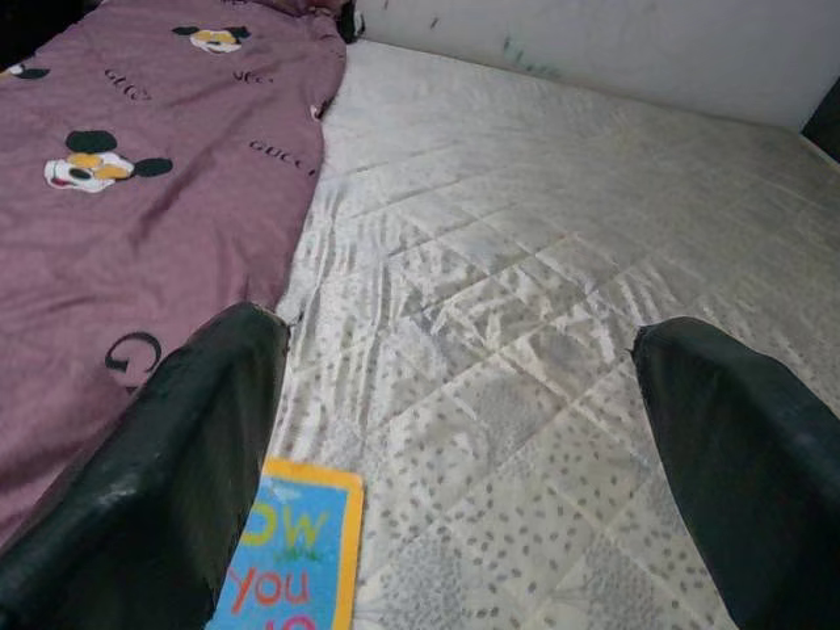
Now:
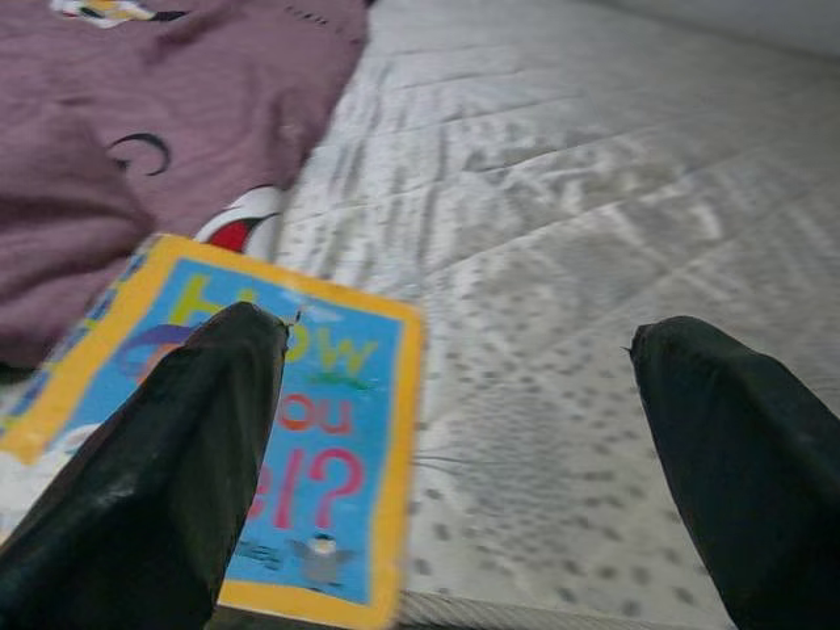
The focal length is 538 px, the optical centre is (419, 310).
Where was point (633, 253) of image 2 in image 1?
[538, 390]
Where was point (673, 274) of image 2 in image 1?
[569, 408]
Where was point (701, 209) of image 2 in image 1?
[600, 331]
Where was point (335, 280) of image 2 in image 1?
[295, 450]
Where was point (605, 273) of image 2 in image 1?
[512, 414]
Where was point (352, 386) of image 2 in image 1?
[309, 558]
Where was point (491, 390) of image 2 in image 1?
[413, 543]
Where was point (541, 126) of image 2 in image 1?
[473, 251]
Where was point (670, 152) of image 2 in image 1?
[582, 266]
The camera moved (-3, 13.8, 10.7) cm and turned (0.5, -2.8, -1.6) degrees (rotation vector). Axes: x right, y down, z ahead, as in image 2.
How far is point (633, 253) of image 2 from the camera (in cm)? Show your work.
In image 1: (538, 390)
Lens distortion: small
Corrected for the turn = (538, 390) rotated by (-0.5, 2.8, 1.6) degrees = (564, 400)
Shift in y = 400 - 253 = 147 px
Pixels from centre = 400 - 310 = 90 px
Depth = (focal length × move down - pixels from centre × move ahead) / shift = (538 × 13.8 - 90 × 10.7) / 147 = (7424.4 - 963) / 147 = 6461.4 / 147 = 44.0 cm
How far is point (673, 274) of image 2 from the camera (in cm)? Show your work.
In image 1: (569, 408)
Lens distortion: small
Corrected for the turn = (569, 408) rotated by (-0.5, 2.8, 1.6) degrees = (595, 419)
Shift in y = 419 - 274 = 145 px
Pixels from centre = 419 - 310 = 109 px
Depth = (focal length × move down - pixels from centre × move ahead) / shift = (538 × 13.8 - 109 × 10.7) / 145 = (7424.4 - 1166.3) / 145 = 6258.1 / 145 = 43.2 cm
